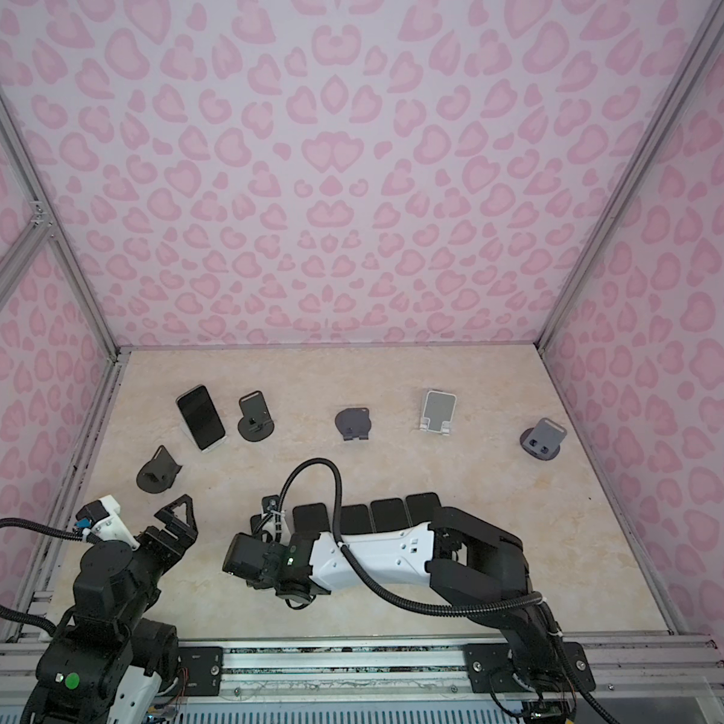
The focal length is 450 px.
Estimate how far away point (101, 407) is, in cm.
113.6
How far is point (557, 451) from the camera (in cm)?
100.4
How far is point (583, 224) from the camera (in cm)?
100.6
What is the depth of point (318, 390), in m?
1.14
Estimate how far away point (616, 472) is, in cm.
101.6
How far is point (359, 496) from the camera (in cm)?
95.4
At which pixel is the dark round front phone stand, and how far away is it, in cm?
(158, 475), 92.2 cm
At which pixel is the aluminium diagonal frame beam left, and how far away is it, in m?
(1, 279), 0.791 m
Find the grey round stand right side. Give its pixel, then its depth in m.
(542, 442), 0.996 m
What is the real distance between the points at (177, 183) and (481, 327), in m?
0.84
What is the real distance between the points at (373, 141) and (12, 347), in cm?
80.2
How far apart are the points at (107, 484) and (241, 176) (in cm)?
70.5
